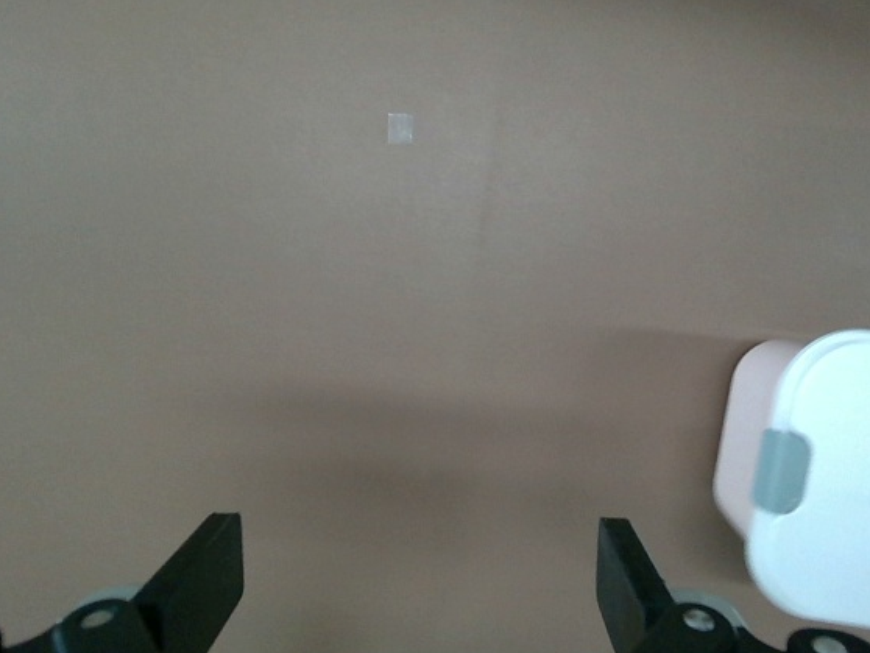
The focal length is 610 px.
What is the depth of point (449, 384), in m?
0.620
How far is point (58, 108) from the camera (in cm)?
58.5
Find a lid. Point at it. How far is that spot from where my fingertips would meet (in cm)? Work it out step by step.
Where the fingertips would meet: pixel (422, 531), depth ≈ 16.4 cm
Lid: pixel (852, 529), depth ≈ 48.4 cm
Ahead = object depth - fingertip depth = 48.4 - 16.4 = 32.0 cm
Right of the fingertips ≈ 32.7 cm
Down from the fingertips ≈ 12.1 cm
Total distance = sqrt(ahead^2 + right^2 + down^2) = sqrt(32.0^2 + 32.7^2 + 12.1^2) = 47.3 cm
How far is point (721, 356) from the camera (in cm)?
62.0
